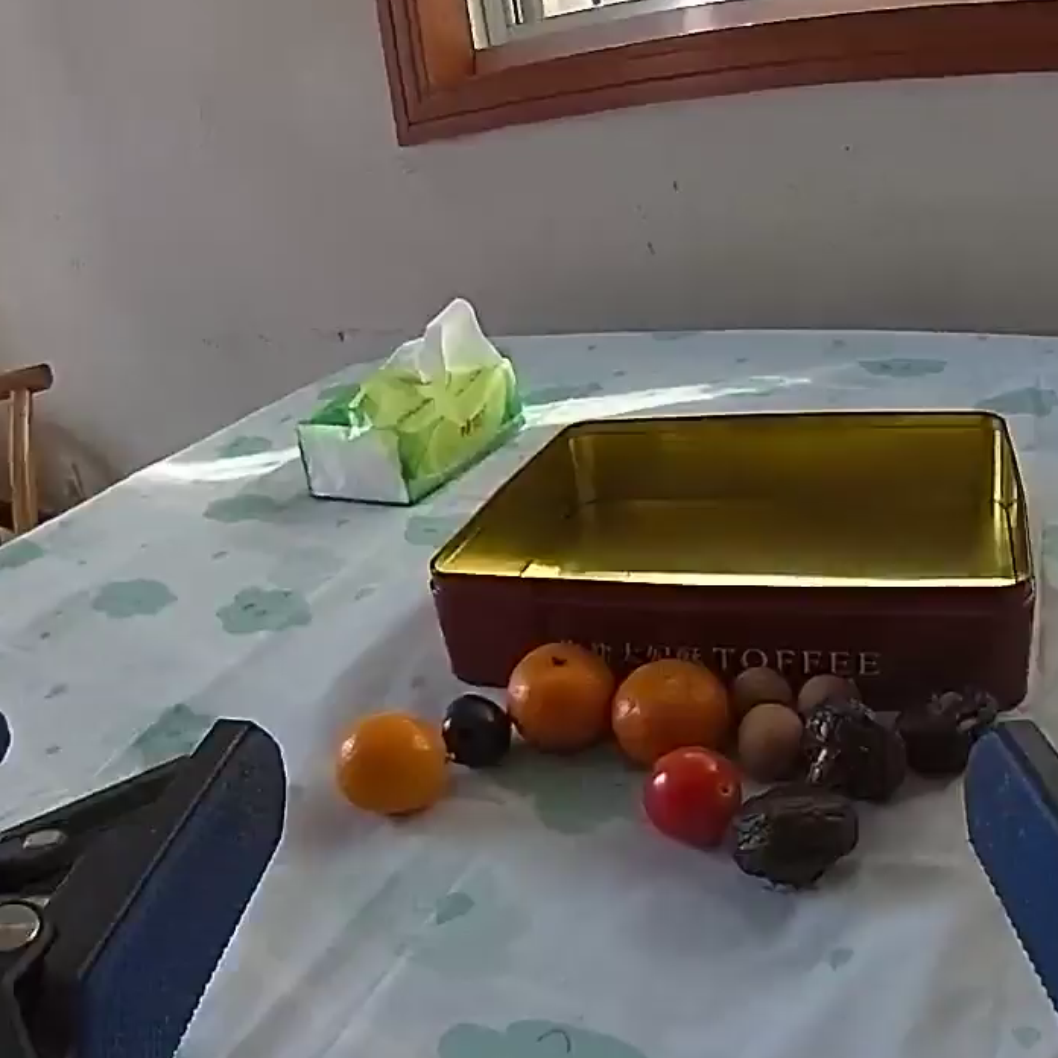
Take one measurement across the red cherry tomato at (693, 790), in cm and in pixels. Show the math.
Actual size ≈ 3.0 cm
Edges: (670, 837), (713, 751)
Apparent size = √((713 - 670)² + (837 - 751)²) = 96 px
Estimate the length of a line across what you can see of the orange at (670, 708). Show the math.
Actual size ≈ 4.1 cm
Edges: (612, 723), (728, 694)
Apparent size = √((728 - 612)² + (723 - 694)²) = 120 px
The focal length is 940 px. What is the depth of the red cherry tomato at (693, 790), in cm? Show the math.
Distance from the camera = focal length × actual size / apparent size = 940 × 3.0 / 96 = 29.4 cm
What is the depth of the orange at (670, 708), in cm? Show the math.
Distance from the camera = focal length × actual size / apparent size = 940 × 4.1 / 120 = 32.1 cm
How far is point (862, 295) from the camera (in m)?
0.886
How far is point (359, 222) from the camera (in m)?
1.189
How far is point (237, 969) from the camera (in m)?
0.242
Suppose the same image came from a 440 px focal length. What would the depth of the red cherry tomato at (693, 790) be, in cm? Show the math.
Distance from the camera = focal length × actual size / apparent size = 440 × 3.0 / 96 = 13.8 cm
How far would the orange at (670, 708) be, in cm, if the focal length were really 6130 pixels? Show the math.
Distance from the camera = focal length × actual size / apparent size = 6130 × 4.1 / 120 = 209.4 cm
